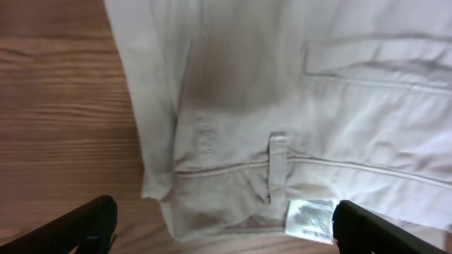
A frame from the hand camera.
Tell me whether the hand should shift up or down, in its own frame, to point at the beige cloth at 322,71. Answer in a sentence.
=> To aim directly at the beige cloth at 322,71, the end effector must shift, in its own frame, up.
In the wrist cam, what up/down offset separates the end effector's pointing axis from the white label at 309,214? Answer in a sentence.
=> In the eye-in-hand camera, the up/down gap between the gripper's aim and the white label at 309,214 is 6.0 cm down.
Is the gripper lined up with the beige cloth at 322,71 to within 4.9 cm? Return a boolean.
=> false
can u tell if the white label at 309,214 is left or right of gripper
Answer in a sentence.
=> Compared with the jaws, the white label at 309,214 is off to the right.
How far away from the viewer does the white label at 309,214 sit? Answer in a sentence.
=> Measured from the camera, the white label at 309,214 is 17.0 cm away.
